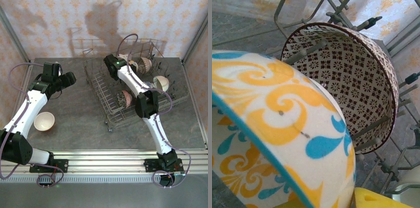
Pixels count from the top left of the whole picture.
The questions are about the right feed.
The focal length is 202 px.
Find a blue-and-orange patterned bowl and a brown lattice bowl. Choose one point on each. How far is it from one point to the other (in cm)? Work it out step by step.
Blue-and-orange patterned bowl: pixel (279, 118), depth ≈ 5.9 cm
Brown lattice bowl: pixel (351, 87), depth ≈ 21.0 cm
Offset across the image ≈ 4.4 cm
Depth offset = 21.0 - 5.9 = 15.1 cm
Distance = √(offset across the image² + depth offset²) = √(4.4² + 15.1²) = 15.7 cm
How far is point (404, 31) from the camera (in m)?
0.48
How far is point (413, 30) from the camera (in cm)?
46.9
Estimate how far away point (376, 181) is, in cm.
29.9
